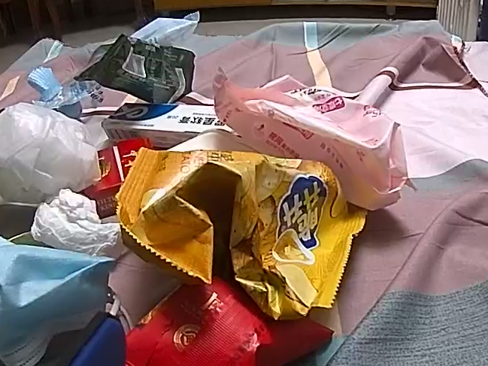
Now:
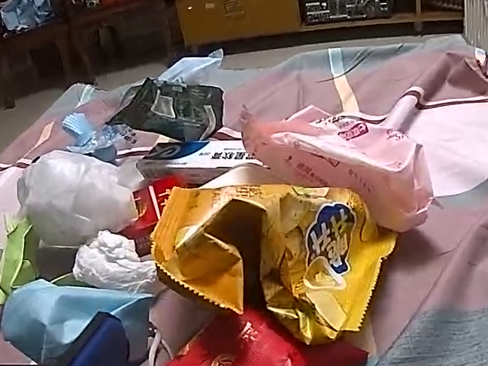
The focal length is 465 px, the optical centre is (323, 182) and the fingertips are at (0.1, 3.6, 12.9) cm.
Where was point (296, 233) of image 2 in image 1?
[269, 203]
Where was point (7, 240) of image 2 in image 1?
out of view
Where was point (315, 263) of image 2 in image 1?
[285, 235]
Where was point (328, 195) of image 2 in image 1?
[301, 167]
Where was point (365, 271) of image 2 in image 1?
[335, 248]
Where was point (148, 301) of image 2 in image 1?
[108, 265]
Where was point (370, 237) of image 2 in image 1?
[339, 214]
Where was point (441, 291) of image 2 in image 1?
[409, 274]
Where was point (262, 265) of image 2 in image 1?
[232, 234]
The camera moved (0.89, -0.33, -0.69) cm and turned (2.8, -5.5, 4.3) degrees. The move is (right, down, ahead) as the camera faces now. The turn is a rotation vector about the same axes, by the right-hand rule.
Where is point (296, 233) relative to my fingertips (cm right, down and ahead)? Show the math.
In image 1: (269, 203)
Lens distortion: small
With the camera's turn undone = (269, 203) rotated by (-2.8, 5.5, -4.3) degrees = (316, 228)
Shift in x = 316 - 296 = 20 px
Pixels from centre = 316 - 323 = -7 px
Depth = (focal length · move right - pixels from centre · move ahead) / shift = (465 · 0.89 - (-7) · (-0.69)) / 20 = (413.85 - 4.83) / 20 = 409.02 / 20 = 20.5 cm
Right of the camera = (x - centre x) · depth / focal length = (296 - 323) · 20.5 / 465 = -1.2 cm
Down from the camera = (y - centre y) · depth / focal length = (233 - 182) · 20.5 / 465 = 2.2 cm
From the fingertips = (right, down, depth) - fingertips = (-1.2, 2.2, 20.5) - (0.1, 3.6, 12.9) = (-1.3, -1.4, 7.6) cm
Would the fingertips close on that exact spot? no
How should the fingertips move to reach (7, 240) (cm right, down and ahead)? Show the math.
In image 1: out of view, so can't triangulate
Estimated depth ≈ 26.7 cm
Right of the camera ≈ -22.0 cm
Down from the camera ≈ 4.1 cm
From the fingertips = (right, down, depth) - fingertips = (-22.0, 4.1, 26.7) - (0.1, 3.6, 12.9) = (-22.1, 0.5, 13.8) cm
Would the fingertips close on that exact spot? no
